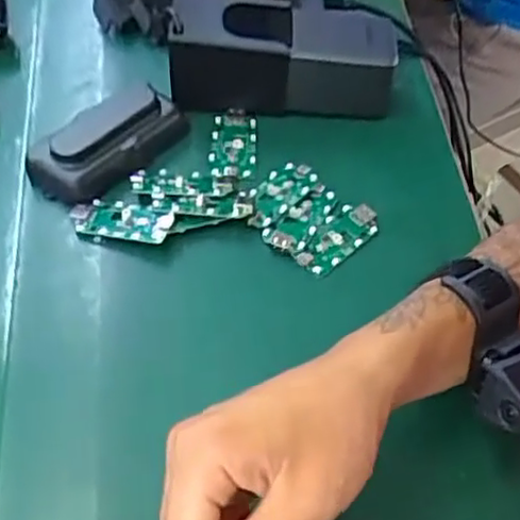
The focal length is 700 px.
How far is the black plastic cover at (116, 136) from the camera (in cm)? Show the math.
Opposite edges: (35, 188), (170, 100)
True size ≈ 10.7 cm
Size in pixels = √((170 - 35)² + (188 - 100)²) = 161 px
Distance from the camera = focal length · true size / size in pixels = 700 · 10.7 / 161 = 46.5 cm
